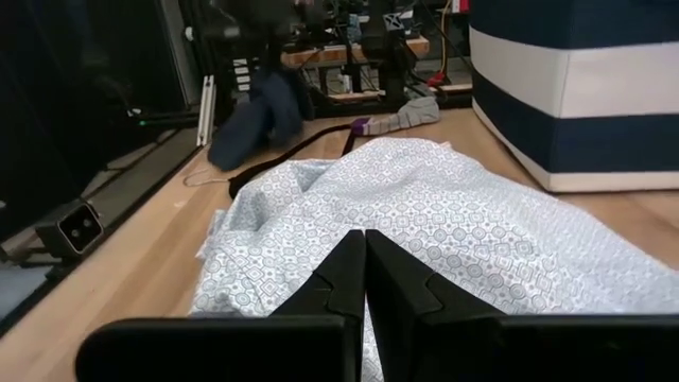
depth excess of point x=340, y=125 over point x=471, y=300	60.1 cm
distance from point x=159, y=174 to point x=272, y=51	26.5 cm
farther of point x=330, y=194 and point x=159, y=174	point x=159, y=174
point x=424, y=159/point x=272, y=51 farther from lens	point x=272, y=51
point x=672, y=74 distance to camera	30.2 cm
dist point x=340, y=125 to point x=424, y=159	37.2 cm
